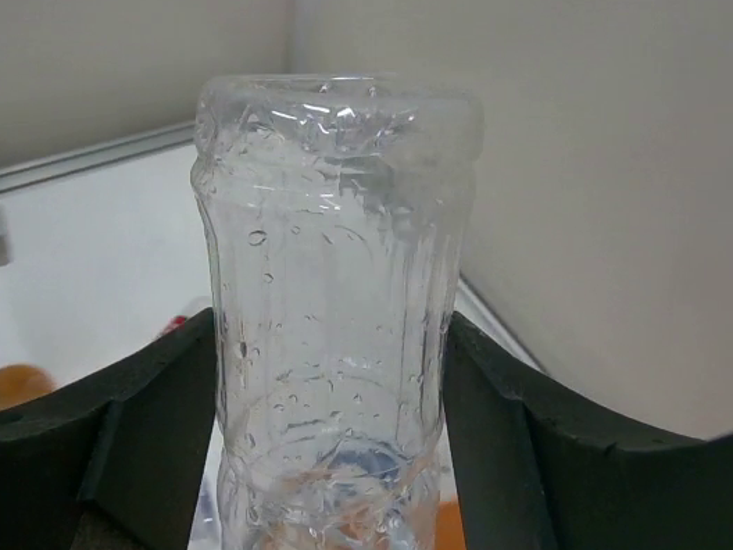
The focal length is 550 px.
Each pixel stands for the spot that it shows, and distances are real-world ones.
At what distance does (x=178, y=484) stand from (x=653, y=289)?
51.2 centimetres

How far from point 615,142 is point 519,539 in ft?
1.584

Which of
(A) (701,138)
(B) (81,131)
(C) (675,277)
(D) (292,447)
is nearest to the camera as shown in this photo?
(D) (292,447)

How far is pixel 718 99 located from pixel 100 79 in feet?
2.410

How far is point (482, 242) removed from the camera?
689 mm

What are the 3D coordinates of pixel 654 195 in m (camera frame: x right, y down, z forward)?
(0.253, -0.070, 0.480)

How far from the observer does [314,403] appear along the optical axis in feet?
0.448

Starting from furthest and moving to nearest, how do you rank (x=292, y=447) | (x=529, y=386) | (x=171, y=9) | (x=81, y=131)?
1. (x=81, y=131)
2. (x=171, y=9)
3. (x=292, y=447)
4. (x=529, y=386)

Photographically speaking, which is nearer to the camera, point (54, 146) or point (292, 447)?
point (292, 447)

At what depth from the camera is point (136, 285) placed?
651mm

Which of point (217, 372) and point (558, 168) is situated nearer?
point (217, 372)

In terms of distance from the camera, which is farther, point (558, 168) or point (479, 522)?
point (558, 168)

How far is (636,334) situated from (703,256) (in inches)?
4.56

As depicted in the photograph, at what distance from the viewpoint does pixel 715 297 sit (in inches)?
18.58

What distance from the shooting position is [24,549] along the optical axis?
6.3 centimetres

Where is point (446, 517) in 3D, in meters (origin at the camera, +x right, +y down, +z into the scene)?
(0.051, 0.155, 0.356)

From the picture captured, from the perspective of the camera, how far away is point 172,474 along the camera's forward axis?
10.7 centimetres

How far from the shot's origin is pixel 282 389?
13.4 centimetres

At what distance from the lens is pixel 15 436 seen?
63 millimetres

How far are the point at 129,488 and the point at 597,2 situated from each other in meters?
0.507

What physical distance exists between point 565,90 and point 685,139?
0.117 meters

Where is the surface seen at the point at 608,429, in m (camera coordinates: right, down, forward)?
(0.031, 0.020, 0.071)

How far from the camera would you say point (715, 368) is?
49.9cm
